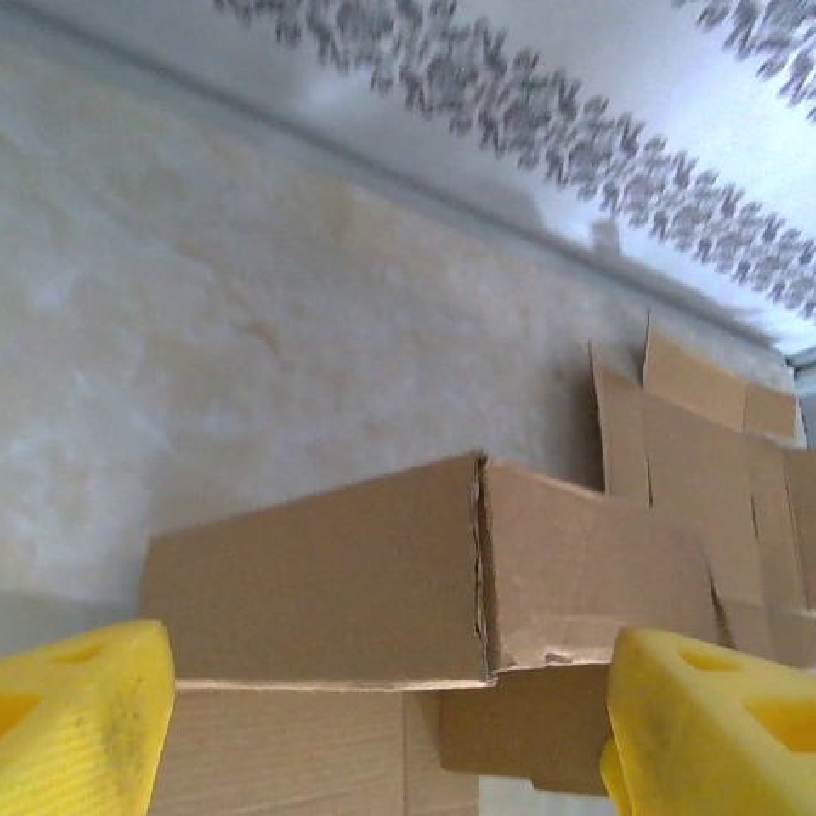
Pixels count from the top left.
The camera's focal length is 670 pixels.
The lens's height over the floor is 29.5 centimetres.
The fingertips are 21.3 centimetres off the floor.
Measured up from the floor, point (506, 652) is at 17.8 centimetres.
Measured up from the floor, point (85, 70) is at 0.0 centimetres.
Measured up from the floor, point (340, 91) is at 2.4 centimetres.
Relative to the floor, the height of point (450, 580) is 16.6 centimetres.
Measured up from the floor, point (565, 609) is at 17.1 centimetres.
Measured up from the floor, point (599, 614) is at 16.8 centimetres.
